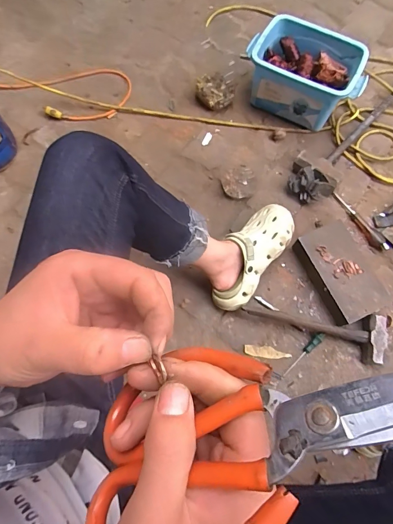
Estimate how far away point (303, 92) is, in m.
0.821
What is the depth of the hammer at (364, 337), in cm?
76.9
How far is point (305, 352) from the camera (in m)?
0.738
